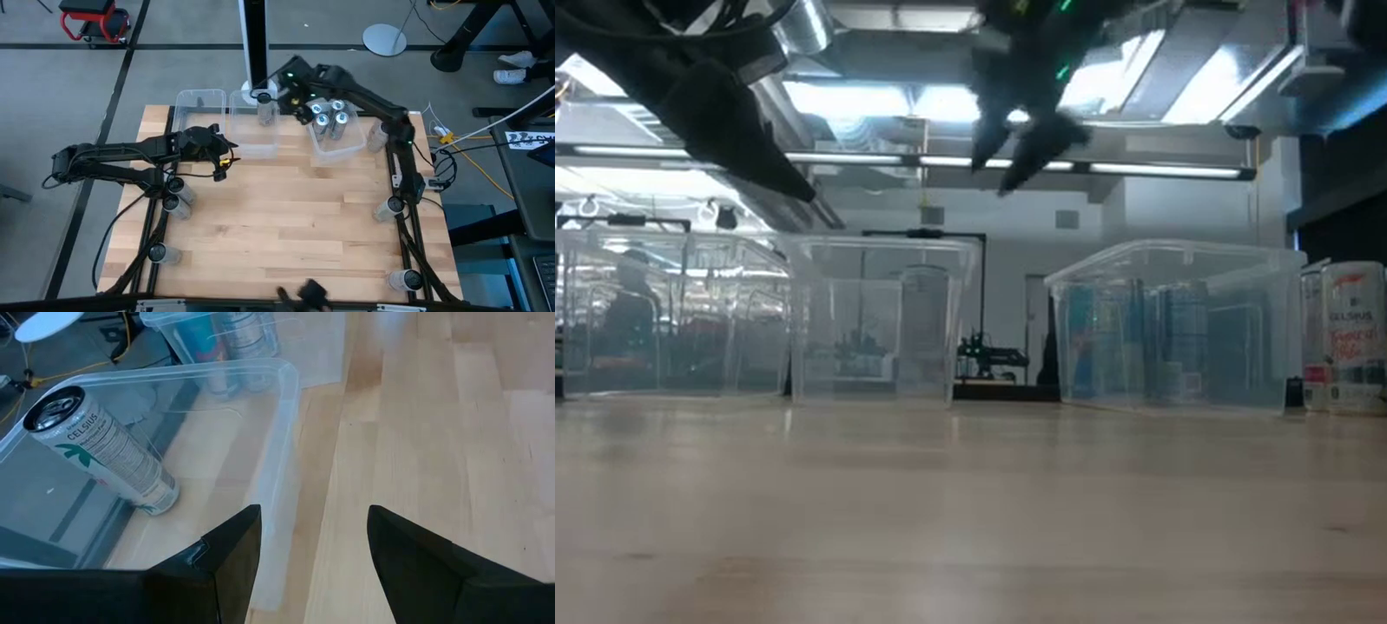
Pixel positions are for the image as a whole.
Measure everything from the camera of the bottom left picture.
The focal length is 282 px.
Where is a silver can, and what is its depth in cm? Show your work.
Location: (101, 450)
Edge pixels: (90, 473), (122, 425)
Size in the image = sqrt((122 - 90)^2 + (473 - 425)^2) = 58 px
Physical size ≈ 5.4 cm
Depth = focal length * physical size / size in the image = 282 * 5.4 / 58 = 26.3 cm
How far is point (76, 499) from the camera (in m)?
0.312
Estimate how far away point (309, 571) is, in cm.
27.2
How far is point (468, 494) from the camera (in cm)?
27.8
